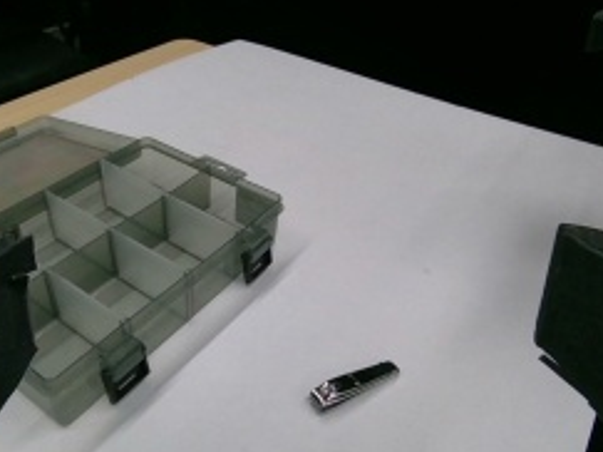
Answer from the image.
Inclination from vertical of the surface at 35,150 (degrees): 89°
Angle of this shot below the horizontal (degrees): 37°
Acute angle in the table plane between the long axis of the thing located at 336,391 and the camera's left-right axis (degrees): 32°
